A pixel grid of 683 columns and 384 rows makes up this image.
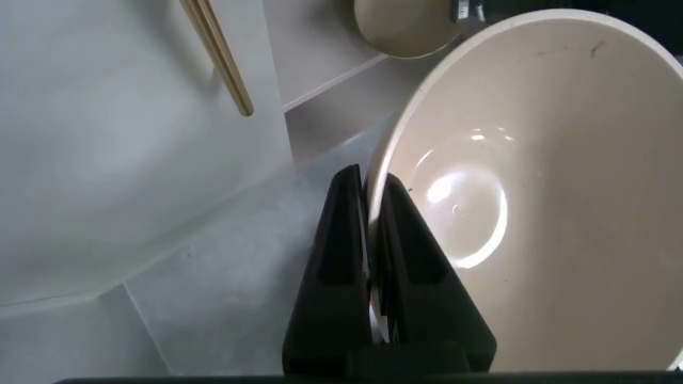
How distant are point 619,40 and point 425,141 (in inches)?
2.88

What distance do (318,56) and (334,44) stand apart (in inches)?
1.00

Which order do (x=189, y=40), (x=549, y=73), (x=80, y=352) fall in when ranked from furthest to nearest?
(x=80, y=352) → (x=189, y=40) → (x=549, y=73)

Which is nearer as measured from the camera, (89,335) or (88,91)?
(88,91)

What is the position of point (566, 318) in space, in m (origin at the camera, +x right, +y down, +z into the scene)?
(0.101, 0.055, 0.155)

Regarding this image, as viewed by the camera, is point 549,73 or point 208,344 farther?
point 208,344

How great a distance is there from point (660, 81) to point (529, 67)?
1.74 inches

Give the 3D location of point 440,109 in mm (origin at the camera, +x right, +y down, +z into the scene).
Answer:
(40, -35, 140)

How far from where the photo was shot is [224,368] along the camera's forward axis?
2.408ft

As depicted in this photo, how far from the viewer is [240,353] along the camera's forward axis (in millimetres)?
740

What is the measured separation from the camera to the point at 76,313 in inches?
22.59

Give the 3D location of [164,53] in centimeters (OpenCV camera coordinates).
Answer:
(-9.6, -7.8, 19.0)

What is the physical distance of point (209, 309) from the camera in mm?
733

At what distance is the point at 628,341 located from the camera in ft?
0.45

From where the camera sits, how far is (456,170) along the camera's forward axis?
16.3 cm

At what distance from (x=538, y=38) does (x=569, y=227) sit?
9.2 centimetres

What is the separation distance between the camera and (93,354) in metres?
0.58

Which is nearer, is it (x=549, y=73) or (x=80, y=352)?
(x=549, y=73)

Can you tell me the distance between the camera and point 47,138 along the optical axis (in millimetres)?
198

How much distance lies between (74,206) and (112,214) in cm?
6.6

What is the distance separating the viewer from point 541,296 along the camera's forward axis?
0.16 metres

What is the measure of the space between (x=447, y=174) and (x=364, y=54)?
322 millimetres

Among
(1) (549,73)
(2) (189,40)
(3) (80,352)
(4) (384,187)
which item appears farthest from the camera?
(3) (80,352)
